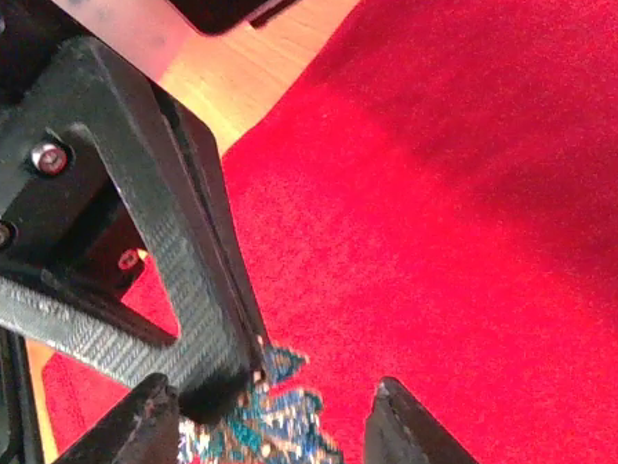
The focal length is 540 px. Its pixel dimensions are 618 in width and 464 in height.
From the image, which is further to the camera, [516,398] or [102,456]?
[516,398]

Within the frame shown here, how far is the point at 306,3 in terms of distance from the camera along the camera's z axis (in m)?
0.360

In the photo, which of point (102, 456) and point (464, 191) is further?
point (464, 191)

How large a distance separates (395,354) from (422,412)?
153mm

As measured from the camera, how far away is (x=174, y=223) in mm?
101

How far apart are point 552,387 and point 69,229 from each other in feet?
0.536

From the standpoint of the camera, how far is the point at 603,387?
0.600 ft

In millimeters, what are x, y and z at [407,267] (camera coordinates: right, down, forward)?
(43, 15, 241)

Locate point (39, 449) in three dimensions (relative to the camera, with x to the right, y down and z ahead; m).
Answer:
(-0.185, 0.149, 0.359)

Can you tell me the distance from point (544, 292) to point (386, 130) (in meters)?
0.112

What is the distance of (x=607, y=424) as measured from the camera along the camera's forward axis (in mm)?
179

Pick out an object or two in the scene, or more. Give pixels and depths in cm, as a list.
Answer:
- brooch [268,428]: 9.4 cm

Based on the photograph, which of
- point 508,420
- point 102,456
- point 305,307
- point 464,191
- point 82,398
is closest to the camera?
point 102,456

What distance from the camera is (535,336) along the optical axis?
0.201 meters

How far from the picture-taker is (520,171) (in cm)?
22.6

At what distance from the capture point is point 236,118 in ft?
1.181

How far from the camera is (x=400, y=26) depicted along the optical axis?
0.295 m
